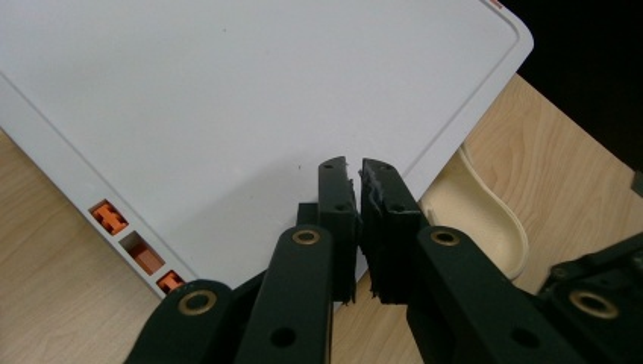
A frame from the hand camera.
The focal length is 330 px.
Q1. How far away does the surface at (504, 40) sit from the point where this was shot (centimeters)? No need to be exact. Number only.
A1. 19

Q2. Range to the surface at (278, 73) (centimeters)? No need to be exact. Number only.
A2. 13

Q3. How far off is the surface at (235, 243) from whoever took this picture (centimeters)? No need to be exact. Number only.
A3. 10

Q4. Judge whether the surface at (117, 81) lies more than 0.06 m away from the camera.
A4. yes

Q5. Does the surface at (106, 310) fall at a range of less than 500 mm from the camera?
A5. yes

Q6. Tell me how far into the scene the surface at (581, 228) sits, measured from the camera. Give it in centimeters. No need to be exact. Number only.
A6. 39

